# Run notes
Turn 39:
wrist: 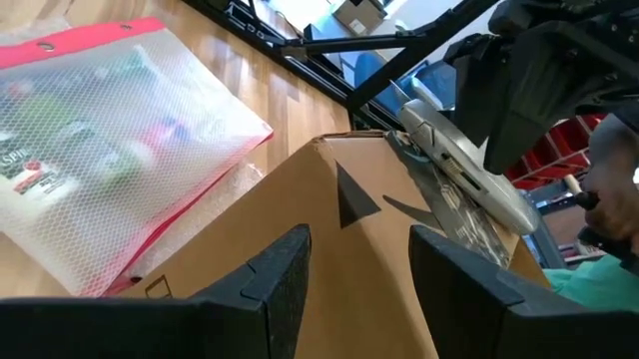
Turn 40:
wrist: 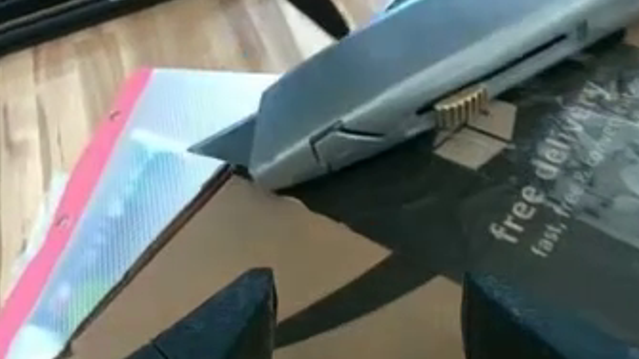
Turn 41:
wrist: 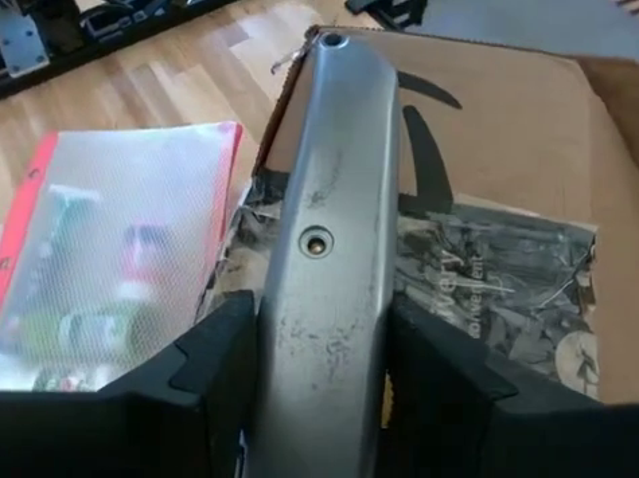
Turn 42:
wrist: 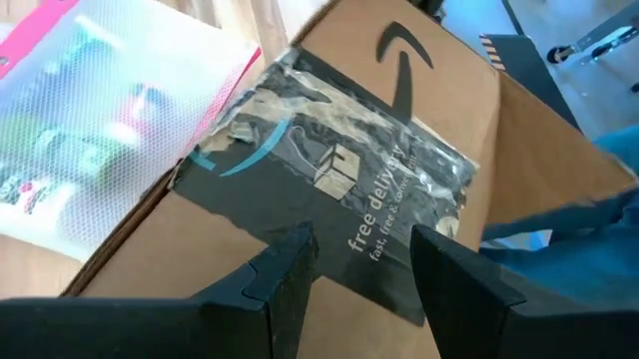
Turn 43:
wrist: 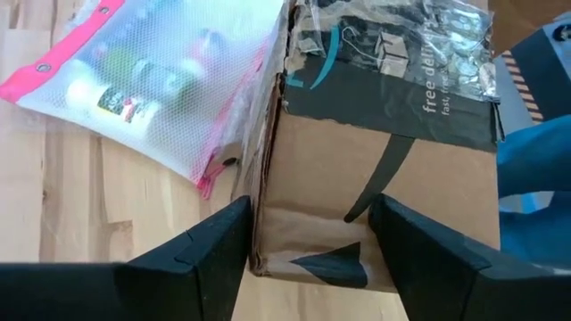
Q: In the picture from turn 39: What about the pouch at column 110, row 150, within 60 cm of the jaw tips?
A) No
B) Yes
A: B
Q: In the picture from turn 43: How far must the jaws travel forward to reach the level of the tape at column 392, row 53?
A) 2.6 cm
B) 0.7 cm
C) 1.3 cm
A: A
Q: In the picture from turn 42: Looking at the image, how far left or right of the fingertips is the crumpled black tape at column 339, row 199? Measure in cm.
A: 0.4 cm to the left
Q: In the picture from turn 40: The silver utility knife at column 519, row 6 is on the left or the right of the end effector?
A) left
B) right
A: B
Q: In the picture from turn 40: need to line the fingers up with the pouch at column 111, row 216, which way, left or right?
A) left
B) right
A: A
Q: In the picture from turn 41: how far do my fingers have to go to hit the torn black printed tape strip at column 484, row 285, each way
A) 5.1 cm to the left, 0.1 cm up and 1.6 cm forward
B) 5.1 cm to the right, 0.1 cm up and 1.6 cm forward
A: B
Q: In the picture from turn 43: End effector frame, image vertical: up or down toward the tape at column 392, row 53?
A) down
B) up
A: B
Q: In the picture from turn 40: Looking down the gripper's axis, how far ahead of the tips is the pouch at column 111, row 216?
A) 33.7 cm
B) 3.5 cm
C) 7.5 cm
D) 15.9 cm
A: A
